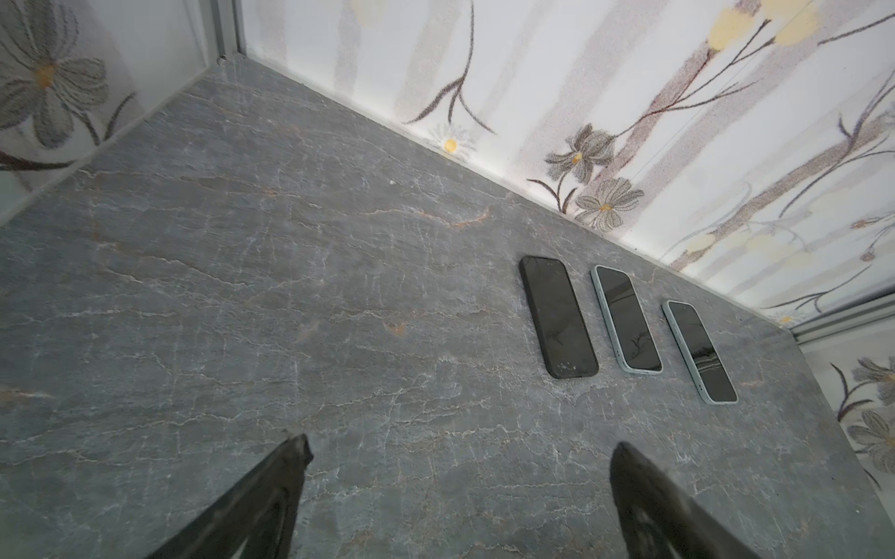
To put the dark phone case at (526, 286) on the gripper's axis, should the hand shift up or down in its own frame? down
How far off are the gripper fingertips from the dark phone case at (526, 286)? 0.313 m
